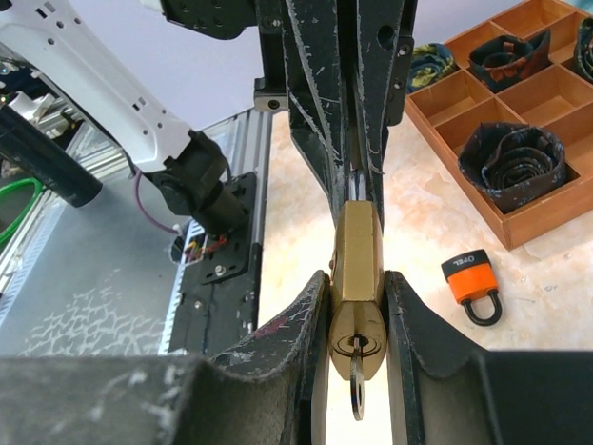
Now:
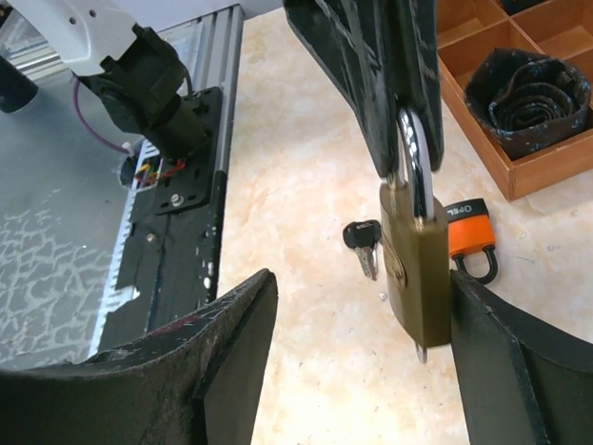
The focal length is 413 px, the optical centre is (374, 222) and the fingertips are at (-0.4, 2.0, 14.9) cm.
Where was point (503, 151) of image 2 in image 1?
[496, 206]
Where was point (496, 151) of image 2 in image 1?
[490, 207]
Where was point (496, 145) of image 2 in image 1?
[490, 202]
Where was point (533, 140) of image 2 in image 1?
[519, 195]
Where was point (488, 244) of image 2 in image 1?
[492, 288]
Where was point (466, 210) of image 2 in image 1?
[470, 260]
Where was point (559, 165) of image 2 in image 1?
[547, 215]
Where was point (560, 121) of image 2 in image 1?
[540, 178]
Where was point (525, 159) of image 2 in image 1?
[515, 212]
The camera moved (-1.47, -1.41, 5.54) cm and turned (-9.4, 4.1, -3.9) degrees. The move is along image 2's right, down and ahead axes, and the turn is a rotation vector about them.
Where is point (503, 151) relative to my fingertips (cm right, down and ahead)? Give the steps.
In image 1: (496, 206)
Lens distortion: small
Corrected for the turn = (496, 206) rotated by (9.4, -4.1, 3.9) degrees = (469, 145)
Disparity in x = 469 - 503 = -34 px
Pixels from centre = 469 - 374 = 95 px
Depth = (focal length × move right - pixels from centre × move ahead) / disparity = (413 × (-1.47) - 95 × 5.54) / (-34) = (-607.11 - 526.3) / (-34) = -1133.41 / (-34) = 33.3 cm
Right of the camera = (x - centre x) × depth / focal length = (503 - 374) × 33.3 / 413 = 10.4 cm
Down from the camera = (y - centre y) × depth / focal length = (151 - 222) × 33.3 / 413 = -5.7 cm
From the fingertips = (right, down, depth) - fingertips = (10.4, -5.7, 33.3) - (-0.4, 2.0, 14.9) = (10.8, -7.7, 18.4) cm
Between the fingers? no
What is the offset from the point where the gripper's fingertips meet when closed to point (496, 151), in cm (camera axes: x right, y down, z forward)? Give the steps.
In image 1: (490, 207)
Lens distortion: small
Corrected for the turn = (490, 207) rotated by (9.4, -4.1, 3.9) degrees = (463, 146)
Disparity in x = 463 - 496 = -33 px
Pixels from centre = 463 - 374 = 89 px
Depth = (focal length × move right - pixels from centre × move ahead) / disparity = (413 × (-1.47) - 89 × 5.54) / (-33) = (-607.11 - 493.06) / (-33) = -1100.17 / (-33) = 33.3 cm
Right of the camera = (x - centre x) × depth / focal length = (496 - 374) × 33.3 / 413 = 9.8 cm
Down from the camera = (y - centre y) × depth / focal length = (151 - 222) × 33.3 / 413 = -5.7 cm
From the fingertips = (right, down, depth) - fingertips = (9.8, -5.7, 33.3) - (-0.4, 2.0, 14.9) = (10.2, -7.7, 18.4) cm
Between the fingers? no
